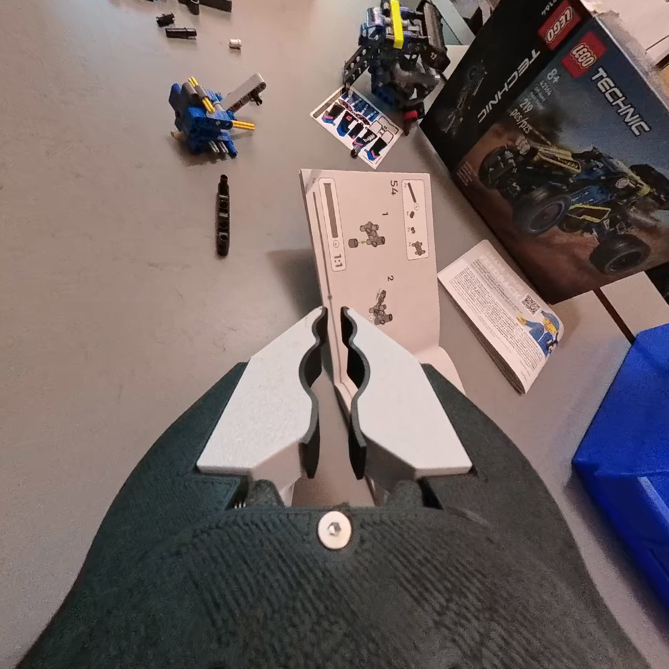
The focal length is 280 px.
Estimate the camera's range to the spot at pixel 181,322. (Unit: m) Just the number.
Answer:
0.169
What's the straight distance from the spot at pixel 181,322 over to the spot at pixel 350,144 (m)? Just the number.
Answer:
0.236
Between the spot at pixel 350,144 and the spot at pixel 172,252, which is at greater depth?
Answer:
spot at pixel 350,144
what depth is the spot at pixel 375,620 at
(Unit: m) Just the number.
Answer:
0.040
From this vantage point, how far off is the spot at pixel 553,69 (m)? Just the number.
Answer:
0.225
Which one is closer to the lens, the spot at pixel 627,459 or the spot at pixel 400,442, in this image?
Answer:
spot at pixel 400,442
